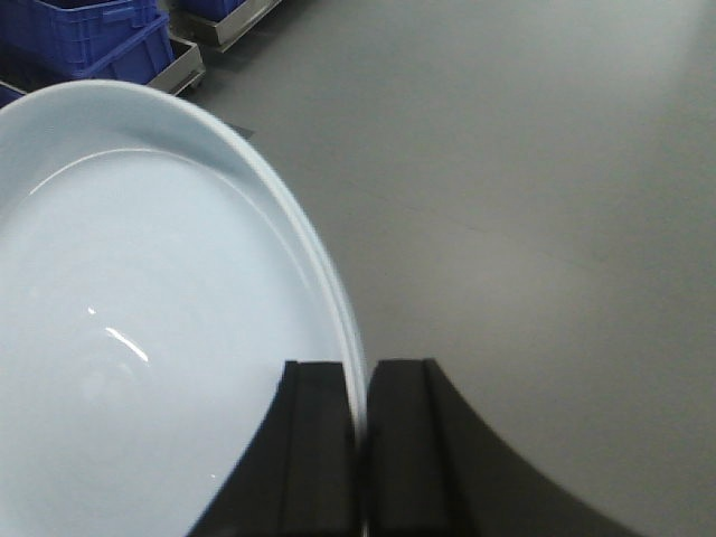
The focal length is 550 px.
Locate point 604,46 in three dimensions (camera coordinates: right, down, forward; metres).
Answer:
(0.850, -0.701, 1.916)

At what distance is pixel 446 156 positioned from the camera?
1.731 metres

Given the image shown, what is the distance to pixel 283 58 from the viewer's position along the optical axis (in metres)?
2.181

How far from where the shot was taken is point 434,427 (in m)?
0.091

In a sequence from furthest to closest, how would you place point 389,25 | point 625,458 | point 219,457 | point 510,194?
point 389,25 > point 510,194 > point 625,458 > point 219,457

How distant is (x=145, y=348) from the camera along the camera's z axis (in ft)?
0.544

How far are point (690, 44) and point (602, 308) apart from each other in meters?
1.099

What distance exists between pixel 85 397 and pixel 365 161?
1652 mm

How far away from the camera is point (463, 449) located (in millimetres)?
82

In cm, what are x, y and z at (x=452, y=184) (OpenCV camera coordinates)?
(28.4, -19.7, 165.2)

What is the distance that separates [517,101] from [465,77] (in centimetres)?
22.9

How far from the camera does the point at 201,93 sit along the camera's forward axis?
2008 mm

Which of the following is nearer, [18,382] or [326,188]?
[18,382]

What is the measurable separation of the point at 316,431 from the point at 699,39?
220.7 cm

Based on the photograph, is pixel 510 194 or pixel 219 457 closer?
pixel 219 457

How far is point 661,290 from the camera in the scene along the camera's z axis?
130.7 cm

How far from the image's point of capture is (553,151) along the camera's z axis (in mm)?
1657

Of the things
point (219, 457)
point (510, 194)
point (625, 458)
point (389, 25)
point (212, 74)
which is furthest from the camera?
point (389, 25)

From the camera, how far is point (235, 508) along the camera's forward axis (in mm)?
73

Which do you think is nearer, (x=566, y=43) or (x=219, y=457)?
(x=219, y=457)

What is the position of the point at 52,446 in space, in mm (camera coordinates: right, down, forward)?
(-90, 58, 164)

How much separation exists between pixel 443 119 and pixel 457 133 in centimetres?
9.2

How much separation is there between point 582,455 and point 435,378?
3.824ft
